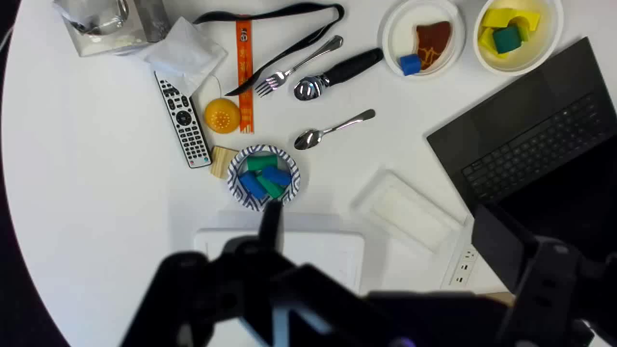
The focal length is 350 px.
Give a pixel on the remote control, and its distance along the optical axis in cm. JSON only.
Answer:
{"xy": [183, 118], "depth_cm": 69.3}

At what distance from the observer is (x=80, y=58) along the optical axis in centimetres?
66.7

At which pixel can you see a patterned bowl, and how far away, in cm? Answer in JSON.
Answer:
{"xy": [234, 180], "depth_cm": 75.6}

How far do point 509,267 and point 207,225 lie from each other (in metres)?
0.753

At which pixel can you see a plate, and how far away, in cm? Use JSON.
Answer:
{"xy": [401, 33], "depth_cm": 65.9}

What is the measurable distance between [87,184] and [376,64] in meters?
0.660

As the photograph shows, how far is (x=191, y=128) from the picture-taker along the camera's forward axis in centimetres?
70.1

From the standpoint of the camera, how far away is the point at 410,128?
73.2 cm

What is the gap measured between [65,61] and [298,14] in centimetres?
44.8

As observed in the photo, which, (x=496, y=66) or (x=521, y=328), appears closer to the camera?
(x=521, y=328)

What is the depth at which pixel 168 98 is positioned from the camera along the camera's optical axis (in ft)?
2.217

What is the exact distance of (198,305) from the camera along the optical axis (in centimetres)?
9.7

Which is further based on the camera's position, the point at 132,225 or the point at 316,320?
the point at 132,225

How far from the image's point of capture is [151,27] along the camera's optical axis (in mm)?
567

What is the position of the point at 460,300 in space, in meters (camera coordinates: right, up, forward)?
(0.040, -0.034, 0.095)

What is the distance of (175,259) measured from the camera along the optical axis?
0.106 metres

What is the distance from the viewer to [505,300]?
897 millimetres

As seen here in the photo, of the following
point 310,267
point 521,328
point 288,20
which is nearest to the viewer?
point 521,328

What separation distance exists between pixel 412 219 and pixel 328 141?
0.265 metres

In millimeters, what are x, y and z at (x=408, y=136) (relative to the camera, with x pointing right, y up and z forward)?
(202, 80, 738)
